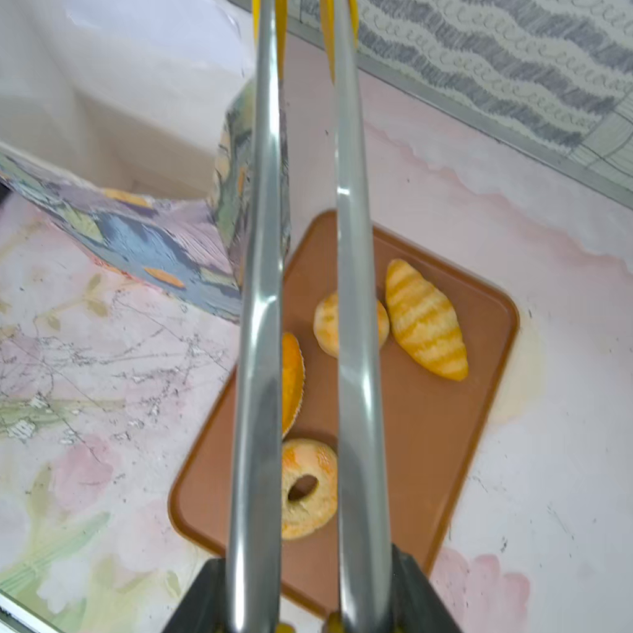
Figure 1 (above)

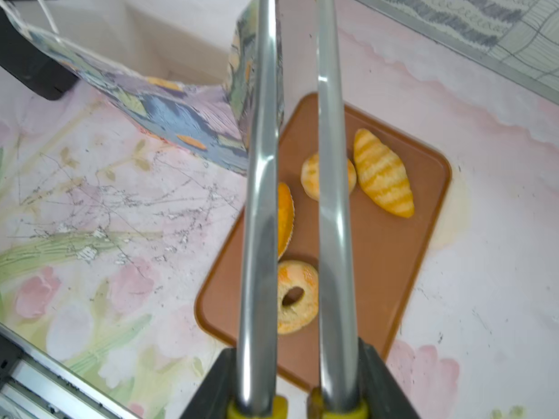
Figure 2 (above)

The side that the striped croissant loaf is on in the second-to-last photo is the right.
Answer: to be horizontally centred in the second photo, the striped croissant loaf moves left.
